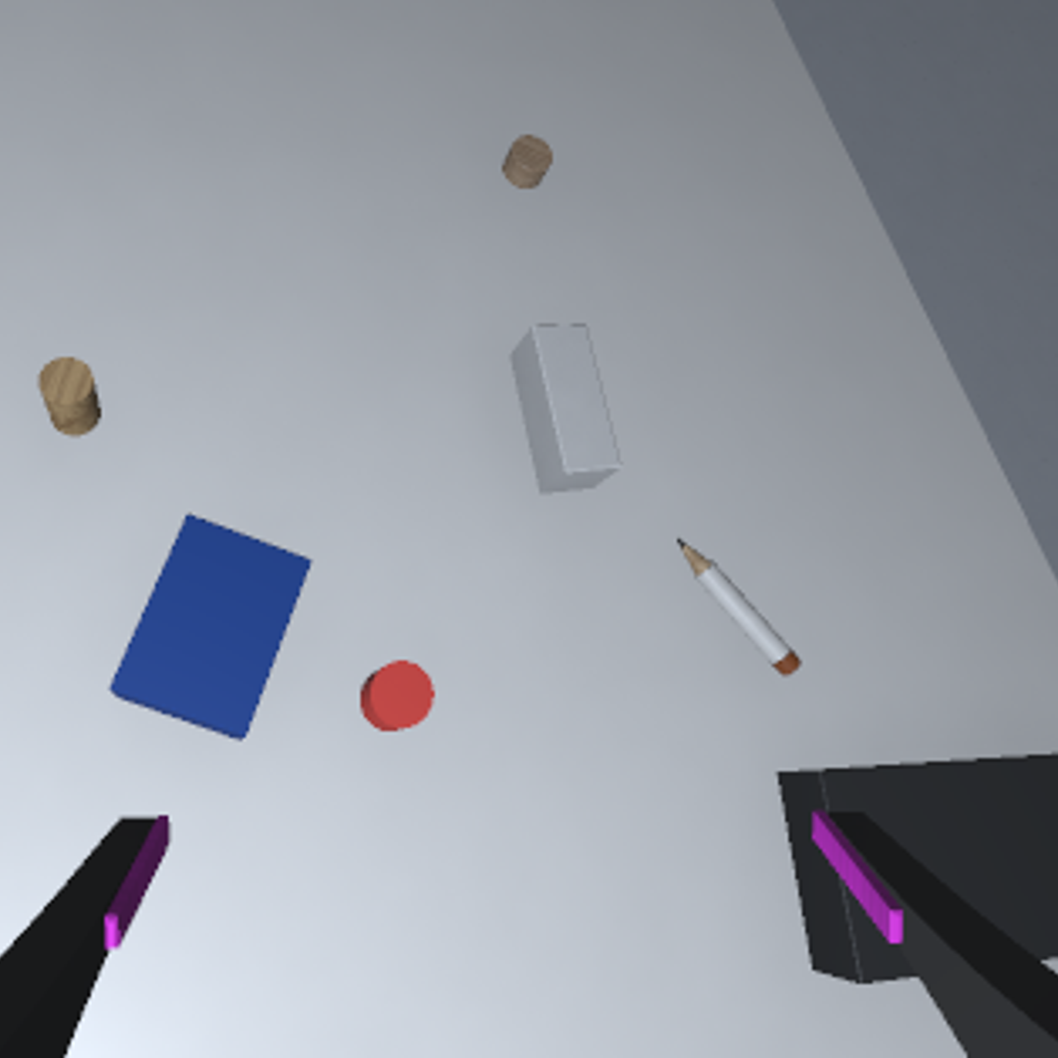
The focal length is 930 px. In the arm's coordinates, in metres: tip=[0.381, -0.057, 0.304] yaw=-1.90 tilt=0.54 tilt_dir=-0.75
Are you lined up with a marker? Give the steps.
Marker: pixel (742, 611)
Where the gripper would land: (289, 799)
Gap right in the picture: about 0.247 m
Gap up in the picture: about 0.096 m
Picture right, in the arm's axes = (cos(yaw), sin(yaw)) = (cos(-1.90), sin(-1.90)) = (-0.323, -0.946)
Picture up, in the arm's axes = (-sin(yaw), cos(yaw)) = (0.946, -0.323)
Move = gap right * picture right + gap up * picture up = 0.247 * (-0.323, -0.946) + 0.096 * (0.946, -0.323) = (0.011, -0.265) m
Target = tip + move = (0.381, -0.057) + (0.011, -0.265) = (0.392, -0.322) m
Distance to move = sqrt(0.011^2 + (-0.265)^2) = 0.265 m
Lined up (within 0.02 m)? 0.265 >= 0.02, so no
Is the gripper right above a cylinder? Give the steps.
Cylinder: pixel (395, 695)
Where the gripper would land: (289, 799)
Gap right in the picture: about 0.045 m
Gap up in the picture: about 0.045 m
Picture right, in the arm's axes = (cos(yaw), sin(yaw)) = (cos(-1.90), sin(-1.90)) = (-0.323, -0.946)
Picture up, in the arm's axes = (-sin(yaw), cos(yaw)) = (0.946, -0.323)
Move = gap right * picture right + gap up * picture up = 0.045 * (-0.323, -0.946) + 0.045 * (0.946, -0.323) = (0.028, -0.057) m
Target = tip + move = (0.381, -0.057) + (0.028, -0.057) = (0.409, -0.114) m
Distance to move = sqrt(0.028^2 + (-0.057)^2) = 0.064 m
Lined up (within 0.02 m)? 0.064 >= 0.02, so no
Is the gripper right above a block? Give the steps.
Block: pixel (210, 628)
Where the gripper would land: (289, 799)
Gap right in the picture: about -0.044 m
Gap up in the picture: about 0.072 m
Picture right, in the arm's axes = (cos(yaw), sin(yaw)) = (cos(-1.90), sin(-1.90)) = (-0.323, -0.946)
Picture up, in the arm's axes = (-sin(yaw), cos(yaw)) = (0.946, -0.323)
Move = gap right * picture right + gap up * picture up = -0.044 * (-0.323, -0.946) + 0.072 * (0.946, -0.323) = (0.082, 0.018) m
Target = tip + move = (0.381, -0.057) + (0.082, 0.018) = (0.463, -0.039) m
Distance to move = sqrt(0.082^2 + 0.018^2) = 0.084 m
Lined up (within 0.02 m)? 0.084 >= 0.02, so no
